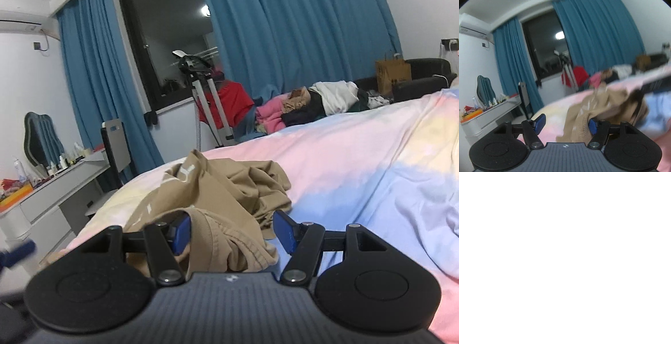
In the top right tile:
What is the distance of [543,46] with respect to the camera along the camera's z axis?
1.800 metres

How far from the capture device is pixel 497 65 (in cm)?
163.0

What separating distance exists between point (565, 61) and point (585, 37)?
2.483ft

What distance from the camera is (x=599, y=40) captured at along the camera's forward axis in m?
1.518

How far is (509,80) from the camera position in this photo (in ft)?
5.577

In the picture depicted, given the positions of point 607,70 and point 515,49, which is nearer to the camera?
point 607,70

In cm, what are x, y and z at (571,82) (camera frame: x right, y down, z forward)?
(6.2, -12.9, 121.4)

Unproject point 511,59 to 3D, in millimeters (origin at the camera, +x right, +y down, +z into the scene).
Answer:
(-1062, -645, 1637)

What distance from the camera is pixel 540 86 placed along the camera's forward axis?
1.788 m

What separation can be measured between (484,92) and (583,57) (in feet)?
5.738

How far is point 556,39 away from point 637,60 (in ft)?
5.249

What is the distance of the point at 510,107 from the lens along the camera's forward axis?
52.07 inches

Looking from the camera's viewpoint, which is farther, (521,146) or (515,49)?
(515,49)

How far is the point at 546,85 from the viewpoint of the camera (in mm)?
1789

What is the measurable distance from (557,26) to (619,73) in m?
1.489

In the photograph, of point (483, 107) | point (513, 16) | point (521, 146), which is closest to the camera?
point (521, 146)

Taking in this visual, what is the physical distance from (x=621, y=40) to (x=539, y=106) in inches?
77.43

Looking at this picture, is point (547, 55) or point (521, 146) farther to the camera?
point (547, 55)

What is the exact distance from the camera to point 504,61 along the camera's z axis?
1.628 m

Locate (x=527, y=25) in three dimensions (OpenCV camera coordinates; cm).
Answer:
(-87.6, -148.4, 168.7)

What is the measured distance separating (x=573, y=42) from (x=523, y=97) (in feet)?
3.962

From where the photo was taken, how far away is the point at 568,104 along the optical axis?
0.614 m

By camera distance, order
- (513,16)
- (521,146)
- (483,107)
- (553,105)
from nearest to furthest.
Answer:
(521,146), (553,105), (483,107), (513,16)
